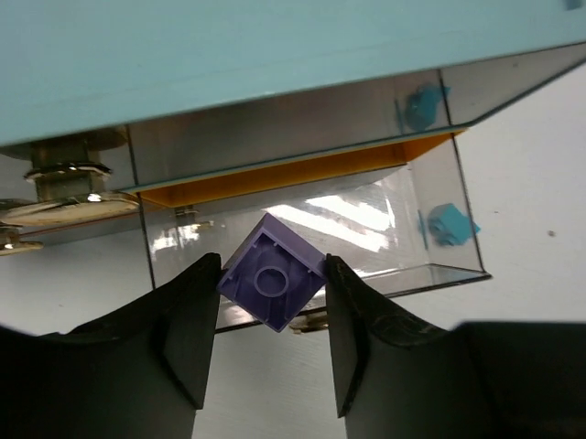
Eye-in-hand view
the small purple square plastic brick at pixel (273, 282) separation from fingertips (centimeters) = 1.5
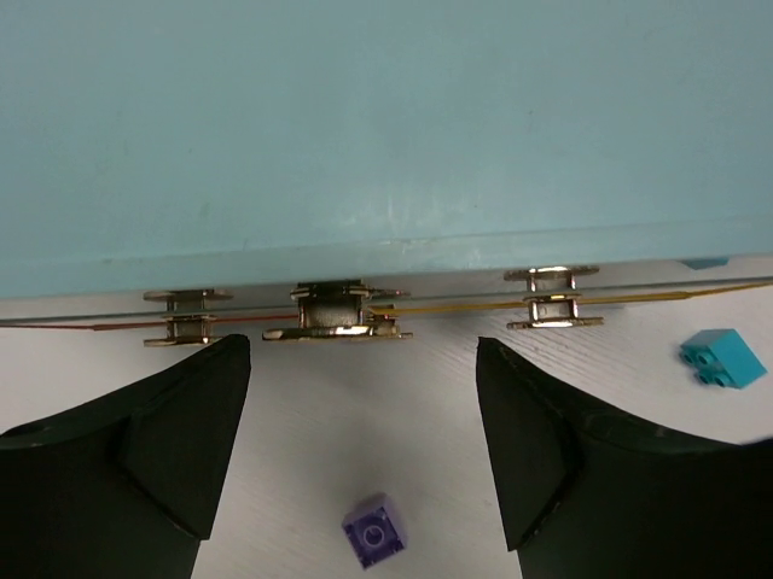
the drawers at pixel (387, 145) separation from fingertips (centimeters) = 6.7
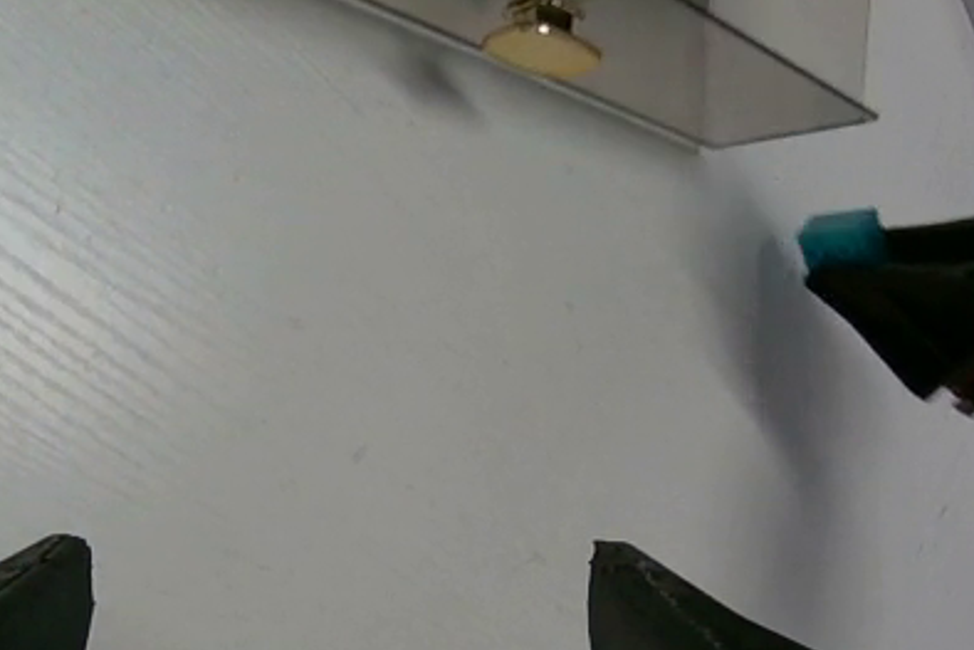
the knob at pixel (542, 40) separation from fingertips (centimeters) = 21.4
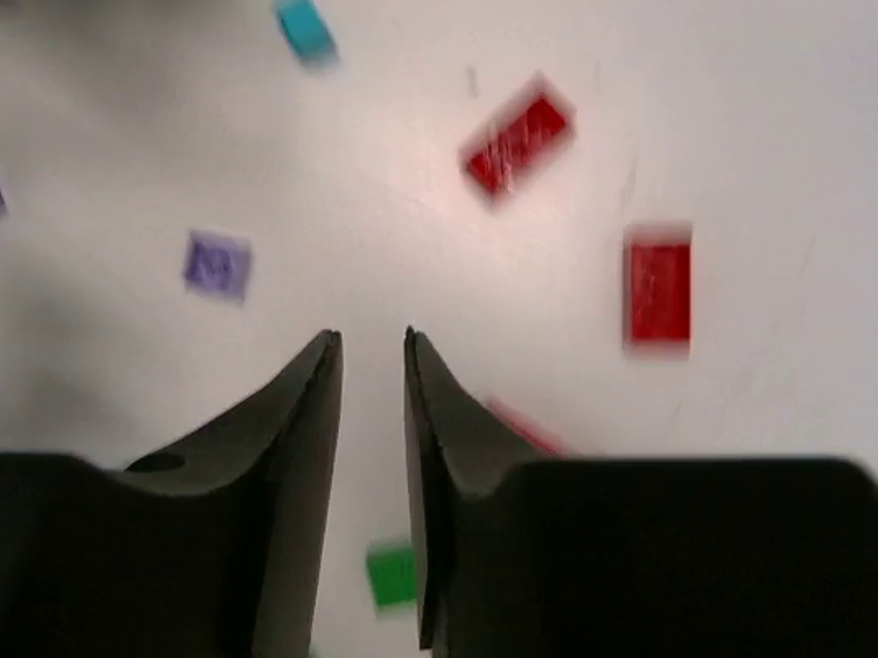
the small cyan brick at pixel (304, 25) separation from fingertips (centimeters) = 28.3
